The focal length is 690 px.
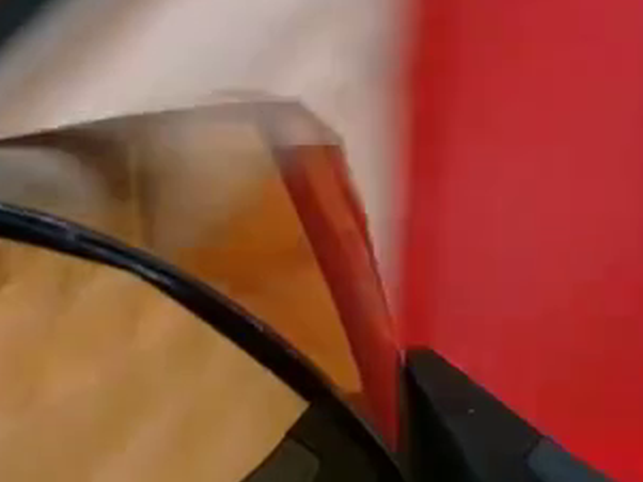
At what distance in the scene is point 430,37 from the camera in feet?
1.136

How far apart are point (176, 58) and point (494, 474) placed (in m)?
0.313

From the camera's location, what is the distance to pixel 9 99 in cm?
34.0

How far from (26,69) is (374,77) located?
170mm

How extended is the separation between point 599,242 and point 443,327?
0.297ft

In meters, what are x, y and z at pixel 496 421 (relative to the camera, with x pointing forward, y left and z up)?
(0.077, -0.020, -0.020)

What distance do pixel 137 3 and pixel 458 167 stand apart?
0.177 metres

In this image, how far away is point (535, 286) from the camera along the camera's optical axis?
34.4cm

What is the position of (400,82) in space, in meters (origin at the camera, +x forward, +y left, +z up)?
(0.345, -0.039, 0.079)

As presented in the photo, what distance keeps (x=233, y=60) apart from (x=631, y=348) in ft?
0.809

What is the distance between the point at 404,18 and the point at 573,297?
0.537ft

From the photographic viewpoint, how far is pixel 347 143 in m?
0.346

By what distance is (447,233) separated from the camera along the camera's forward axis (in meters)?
0.343

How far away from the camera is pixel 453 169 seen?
1.130 ft

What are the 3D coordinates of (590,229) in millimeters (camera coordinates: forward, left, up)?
(346, -136, 6)

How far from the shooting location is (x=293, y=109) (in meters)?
0.345

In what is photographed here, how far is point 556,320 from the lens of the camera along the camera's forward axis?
344 millimetres

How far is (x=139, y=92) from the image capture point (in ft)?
1.125
